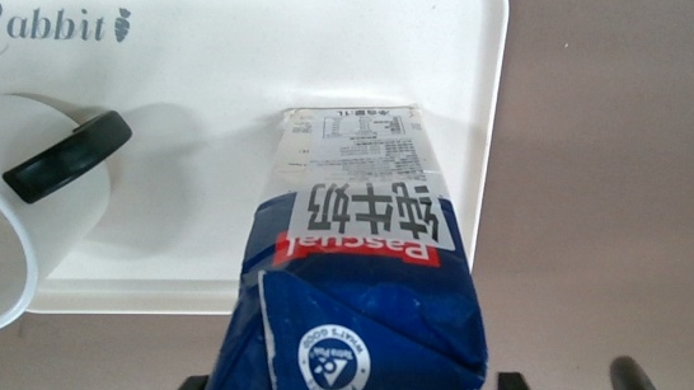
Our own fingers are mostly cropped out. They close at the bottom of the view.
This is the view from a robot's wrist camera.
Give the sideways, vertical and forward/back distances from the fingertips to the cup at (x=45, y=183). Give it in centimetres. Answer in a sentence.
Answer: My fingers reach the cup at (x=45, y=183) once I move 13.1 cm left, 6.3 cm up and 4.7 cm forward.
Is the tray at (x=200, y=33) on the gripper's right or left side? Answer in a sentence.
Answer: With the gripper as reference, the tray at (x=200, y=33) sits to the left.
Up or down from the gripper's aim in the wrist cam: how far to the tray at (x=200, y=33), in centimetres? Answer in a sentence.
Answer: The up/down offset of the tray at (x=200, y=33) from the tool axis, in the gripper's own frame, is 13.5 cm up.
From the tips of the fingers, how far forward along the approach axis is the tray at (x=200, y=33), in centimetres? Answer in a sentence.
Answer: Depth-wise, along the approach, the tray at (x=200, y=33) lies in front of the fingers by 10.1 cm.
